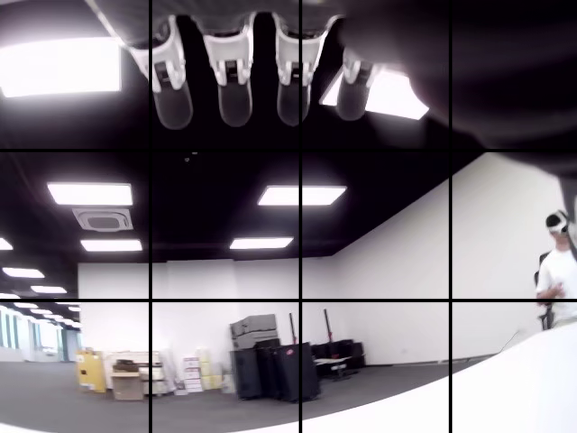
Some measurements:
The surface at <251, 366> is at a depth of 3.74 m.
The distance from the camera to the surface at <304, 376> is 3.29 m.
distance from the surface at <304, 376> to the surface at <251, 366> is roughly 0.71 m
